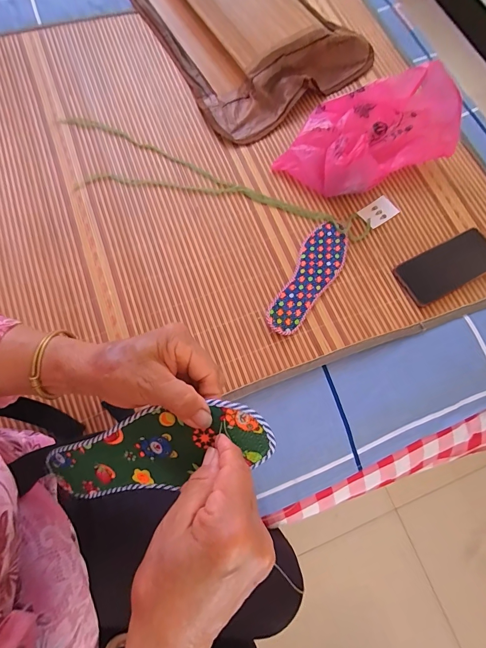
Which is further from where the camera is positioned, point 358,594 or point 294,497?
point 358,594

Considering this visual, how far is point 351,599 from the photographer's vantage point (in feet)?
2.749

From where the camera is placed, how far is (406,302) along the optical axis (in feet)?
1.733

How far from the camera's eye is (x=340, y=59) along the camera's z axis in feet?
2.206

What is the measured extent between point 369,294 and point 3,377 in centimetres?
47.7

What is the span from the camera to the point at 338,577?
84.9cm

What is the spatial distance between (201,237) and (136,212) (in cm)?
12.6

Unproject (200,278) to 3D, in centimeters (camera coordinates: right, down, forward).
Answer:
(-6.8, -7.3, 54.1)

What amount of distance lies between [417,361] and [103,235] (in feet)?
1.760

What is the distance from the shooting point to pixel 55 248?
55.6cm

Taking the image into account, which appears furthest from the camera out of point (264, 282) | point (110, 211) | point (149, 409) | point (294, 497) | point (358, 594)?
point (358, 594)

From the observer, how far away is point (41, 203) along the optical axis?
585 millimetres

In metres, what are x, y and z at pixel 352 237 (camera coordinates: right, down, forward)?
(0.180, -0.142, 0.561)

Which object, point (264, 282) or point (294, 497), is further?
point (264, 282)

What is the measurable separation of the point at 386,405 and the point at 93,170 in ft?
2.115

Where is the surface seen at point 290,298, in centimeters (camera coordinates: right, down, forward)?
(7.3, -3.9, 52.2)

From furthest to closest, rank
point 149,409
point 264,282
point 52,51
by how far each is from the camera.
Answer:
point 52,51 → point 264,282 → point 149,409

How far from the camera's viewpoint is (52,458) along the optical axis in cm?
31.4

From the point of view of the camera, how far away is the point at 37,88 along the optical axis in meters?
0.637

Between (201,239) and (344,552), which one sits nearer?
(201,239)

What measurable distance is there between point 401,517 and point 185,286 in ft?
2.714

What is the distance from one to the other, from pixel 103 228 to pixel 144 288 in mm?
134

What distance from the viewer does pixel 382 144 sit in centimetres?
59.1
